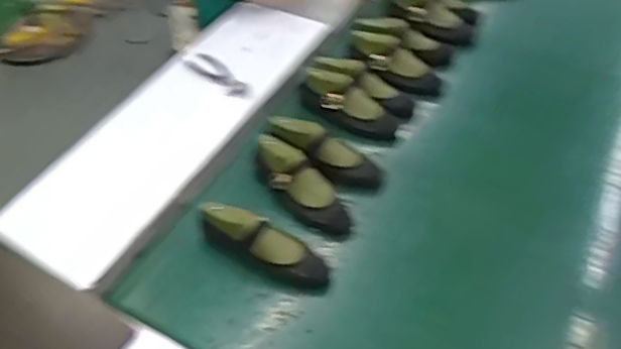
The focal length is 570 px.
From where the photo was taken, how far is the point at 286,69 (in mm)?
1432

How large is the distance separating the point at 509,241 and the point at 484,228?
5.3 cm

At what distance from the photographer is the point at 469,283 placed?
110.0 centimetres

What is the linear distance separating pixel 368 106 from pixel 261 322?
0.507 metres

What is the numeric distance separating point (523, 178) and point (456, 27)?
41.4 cm

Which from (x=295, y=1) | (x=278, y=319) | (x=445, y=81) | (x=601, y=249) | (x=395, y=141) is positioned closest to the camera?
(x=278, y=319)

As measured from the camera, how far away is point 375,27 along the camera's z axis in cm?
124.8

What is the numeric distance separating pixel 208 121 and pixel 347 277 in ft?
1.696

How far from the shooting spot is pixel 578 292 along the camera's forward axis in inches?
43.05

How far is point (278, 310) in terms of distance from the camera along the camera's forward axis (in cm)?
91.5

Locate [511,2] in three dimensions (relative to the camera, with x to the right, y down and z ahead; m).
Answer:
(0.564, -0.482, 1.606)

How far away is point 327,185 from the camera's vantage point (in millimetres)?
1048

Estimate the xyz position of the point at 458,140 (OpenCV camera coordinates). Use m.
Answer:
(0.312, -0.071, 1.209)

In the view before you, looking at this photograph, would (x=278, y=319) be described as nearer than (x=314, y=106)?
Yes

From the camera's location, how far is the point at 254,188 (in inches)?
41.29

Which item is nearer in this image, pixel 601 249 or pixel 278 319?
pixel 278 319

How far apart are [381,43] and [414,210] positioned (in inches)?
15.26

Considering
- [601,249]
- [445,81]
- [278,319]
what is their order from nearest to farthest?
[278,319] → [601,249] → [445,81]

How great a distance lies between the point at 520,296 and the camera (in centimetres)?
111.3

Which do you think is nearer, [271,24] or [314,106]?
[314,106]

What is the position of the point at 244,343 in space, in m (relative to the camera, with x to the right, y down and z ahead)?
(-0.102, 0.262, 0.888)

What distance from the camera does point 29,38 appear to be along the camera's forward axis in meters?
2.605

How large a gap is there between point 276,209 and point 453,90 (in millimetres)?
512
